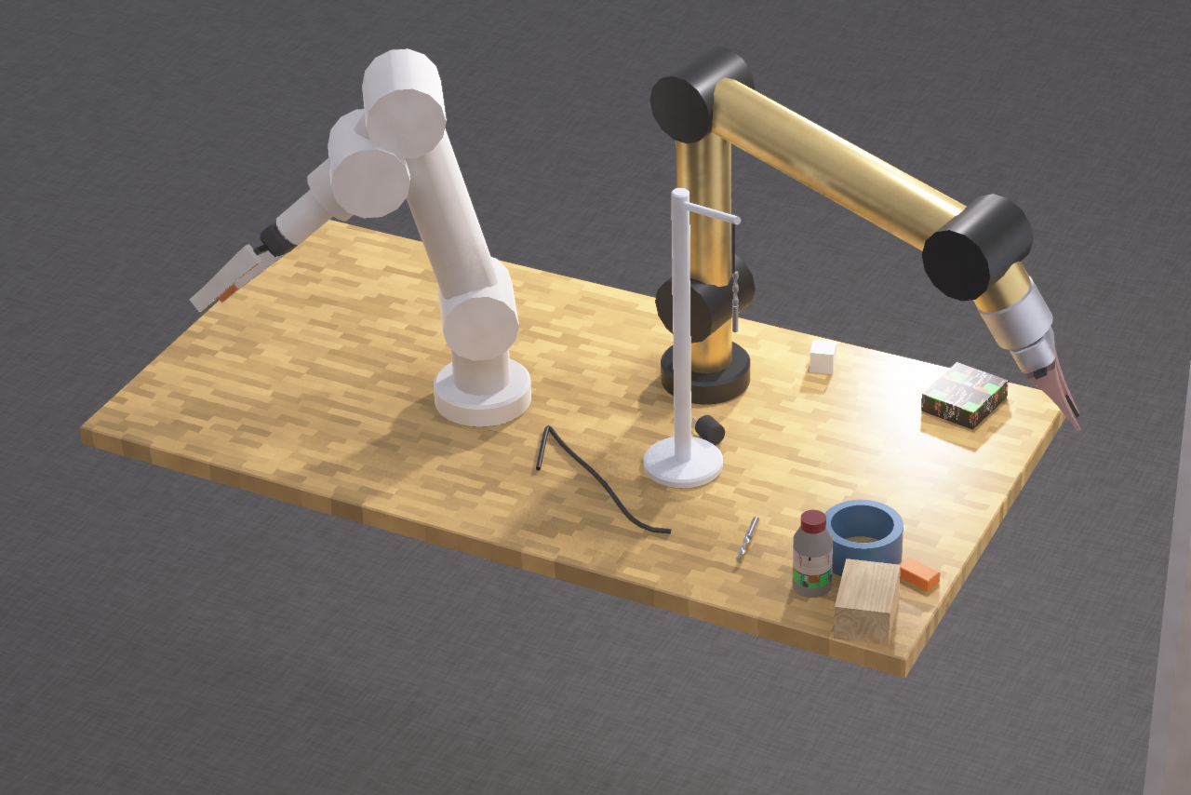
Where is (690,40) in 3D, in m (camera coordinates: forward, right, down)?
(6.499, 0.216, -0.809)

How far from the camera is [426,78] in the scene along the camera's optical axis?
3486 mm

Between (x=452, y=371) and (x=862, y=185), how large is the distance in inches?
26.71

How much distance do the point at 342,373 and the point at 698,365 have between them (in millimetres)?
481

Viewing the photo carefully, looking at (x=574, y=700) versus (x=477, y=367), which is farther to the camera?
(x=574, y=700)

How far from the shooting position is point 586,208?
19.340ft

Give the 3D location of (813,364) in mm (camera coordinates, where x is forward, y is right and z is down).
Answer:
(3803, 289, -44)

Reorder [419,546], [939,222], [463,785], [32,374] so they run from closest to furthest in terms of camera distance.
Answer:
1. [939,222]
2. [463,785]
3. [419,546]
4. [32,374]

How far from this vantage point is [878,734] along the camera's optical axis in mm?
4523

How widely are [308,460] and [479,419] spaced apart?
0.746ft

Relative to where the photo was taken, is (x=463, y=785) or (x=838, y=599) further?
(x=463, y=785)

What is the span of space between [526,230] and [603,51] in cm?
79.1

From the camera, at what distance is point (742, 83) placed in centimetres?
354.9

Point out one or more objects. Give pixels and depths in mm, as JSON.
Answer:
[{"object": "block", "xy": [822, 357], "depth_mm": 3793}]

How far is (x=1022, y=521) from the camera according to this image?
4.97 metres

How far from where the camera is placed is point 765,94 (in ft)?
20.60

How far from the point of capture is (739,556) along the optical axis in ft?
11.38

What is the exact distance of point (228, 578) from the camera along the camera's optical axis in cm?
489.8
